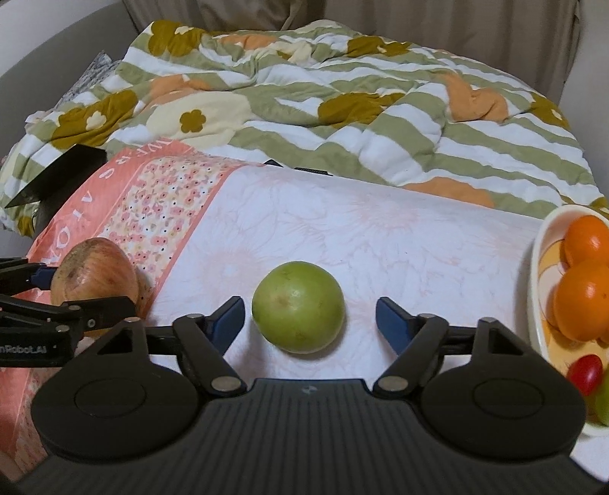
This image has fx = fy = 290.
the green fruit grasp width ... 5.2 cm
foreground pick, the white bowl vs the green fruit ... the green fruit
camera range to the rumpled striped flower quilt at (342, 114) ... 57.5 cm
